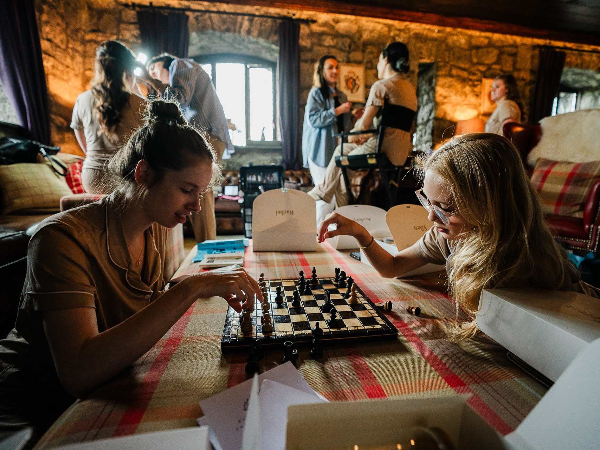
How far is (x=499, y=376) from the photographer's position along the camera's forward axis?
0.66m

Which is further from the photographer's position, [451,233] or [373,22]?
[373,22]

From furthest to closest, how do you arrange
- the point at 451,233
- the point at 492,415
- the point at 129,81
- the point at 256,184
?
the point at 256,184, the point at 129,81, the point at 451,233, the point at 492,415

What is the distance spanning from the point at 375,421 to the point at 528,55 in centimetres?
791

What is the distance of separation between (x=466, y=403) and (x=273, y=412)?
0.30 metres

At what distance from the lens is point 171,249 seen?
75.6 inches

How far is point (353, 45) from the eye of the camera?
543cm

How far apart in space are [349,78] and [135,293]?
546 centimetres

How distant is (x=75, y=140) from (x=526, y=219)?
5.92 metres

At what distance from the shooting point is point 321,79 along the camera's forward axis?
3.88 m

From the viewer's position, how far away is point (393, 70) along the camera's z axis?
126 inches

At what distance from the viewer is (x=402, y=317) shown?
94 centimetres

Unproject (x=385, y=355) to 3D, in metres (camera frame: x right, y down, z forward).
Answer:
(0.21, 0.31, 0.74)

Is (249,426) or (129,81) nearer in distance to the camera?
(249,426)

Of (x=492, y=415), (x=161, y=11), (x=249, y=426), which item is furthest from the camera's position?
(x=161, y=11)

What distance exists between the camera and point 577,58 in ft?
19.8

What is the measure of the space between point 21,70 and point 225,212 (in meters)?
3.23

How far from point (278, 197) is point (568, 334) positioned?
1.43 meters

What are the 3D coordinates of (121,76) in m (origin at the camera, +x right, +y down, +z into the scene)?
(-1.28, -1.06, 2.29)

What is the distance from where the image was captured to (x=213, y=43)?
5.63m

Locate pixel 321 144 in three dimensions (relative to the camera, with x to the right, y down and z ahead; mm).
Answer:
(274, -1021, 3969)

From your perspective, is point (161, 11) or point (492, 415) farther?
point (161, 11)

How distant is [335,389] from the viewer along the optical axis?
2.06 ft
